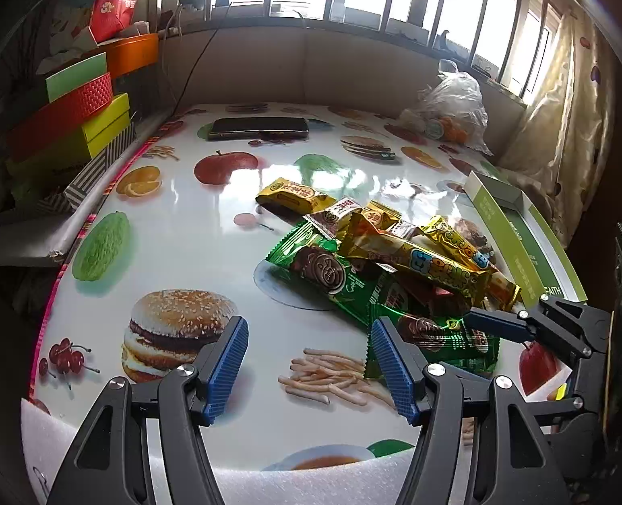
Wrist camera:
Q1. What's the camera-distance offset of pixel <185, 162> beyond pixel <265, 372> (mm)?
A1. 143 mm.

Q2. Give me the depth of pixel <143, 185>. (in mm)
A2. 249 mm.

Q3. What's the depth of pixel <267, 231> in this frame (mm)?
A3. 224 mm.

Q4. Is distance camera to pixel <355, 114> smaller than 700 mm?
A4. Yep.

